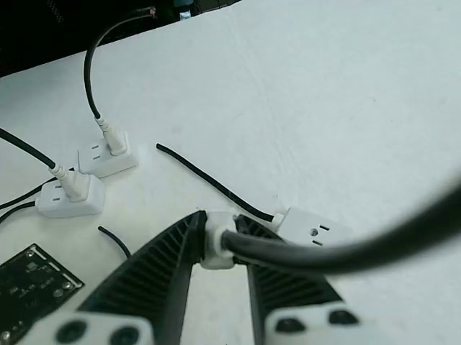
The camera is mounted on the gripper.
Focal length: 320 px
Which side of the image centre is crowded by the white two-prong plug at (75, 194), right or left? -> Left.
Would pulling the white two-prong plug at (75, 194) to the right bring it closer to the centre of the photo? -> Yes.
